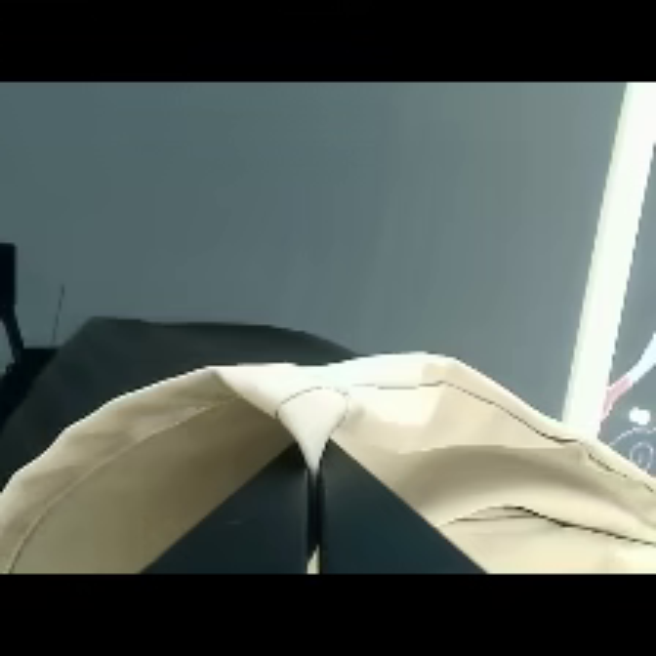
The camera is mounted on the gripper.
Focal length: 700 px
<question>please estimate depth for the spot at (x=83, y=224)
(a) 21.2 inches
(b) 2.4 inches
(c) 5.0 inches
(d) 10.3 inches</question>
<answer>(d)</answer>
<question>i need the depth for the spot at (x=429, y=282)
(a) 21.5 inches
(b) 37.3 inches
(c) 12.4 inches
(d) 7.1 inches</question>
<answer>(c)</answer>
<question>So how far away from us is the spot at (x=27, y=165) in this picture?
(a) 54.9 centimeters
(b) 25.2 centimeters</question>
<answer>(b)</answer>
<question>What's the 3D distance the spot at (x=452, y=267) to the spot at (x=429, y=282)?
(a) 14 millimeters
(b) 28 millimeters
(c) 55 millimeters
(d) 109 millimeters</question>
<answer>(a)</answer>
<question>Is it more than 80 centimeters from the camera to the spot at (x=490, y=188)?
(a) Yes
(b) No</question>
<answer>(b)</answer>
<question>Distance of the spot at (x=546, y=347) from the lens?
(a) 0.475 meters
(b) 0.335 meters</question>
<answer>(b)</answer>
